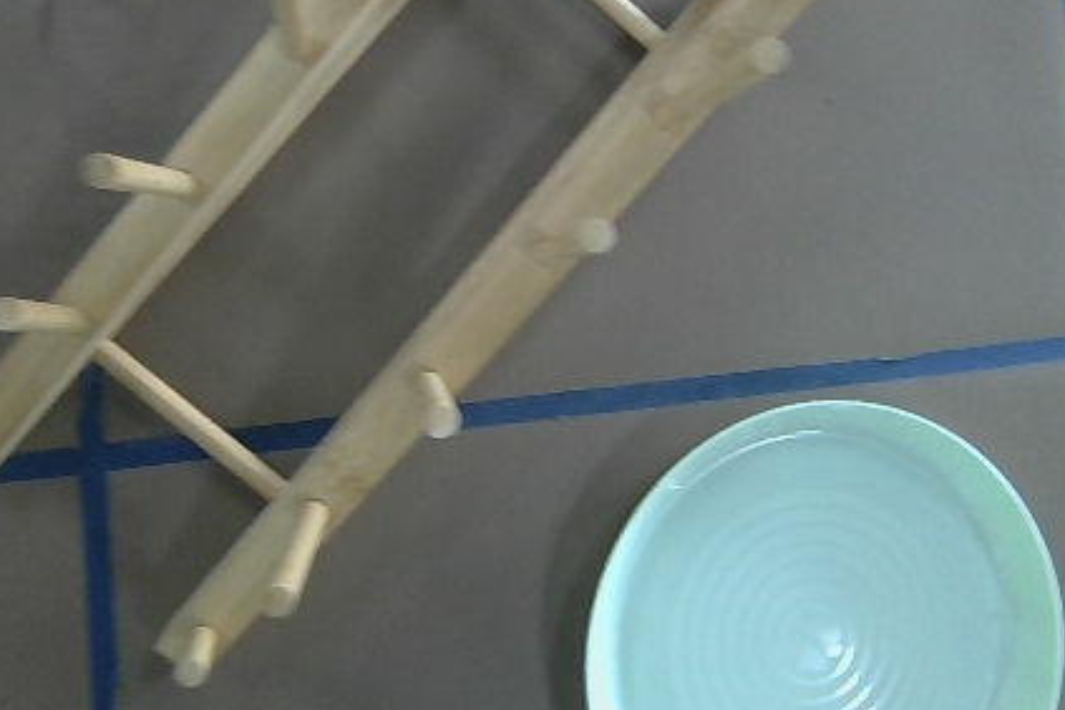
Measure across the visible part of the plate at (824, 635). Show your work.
Actual size ~ 18.4 cm
Opposite edges: (592, 618), (1061, 618)
Apparent size = 1061 - 592 = 469 px
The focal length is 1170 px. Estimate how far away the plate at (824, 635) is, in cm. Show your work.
Distance = focal length * actual size / apparent size = 1170 * 18.4 / 469 = 45.9 cm
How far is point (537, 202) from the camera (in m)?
0.43
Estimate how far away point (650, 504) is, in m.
0.43
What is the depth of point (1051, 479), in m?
0.47
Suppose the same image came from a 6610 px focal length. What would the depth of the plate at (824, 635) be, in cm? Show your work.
Distance = focal length * actual size / apparent size = 6610 * 18.4 / 469 = 259.3 cm
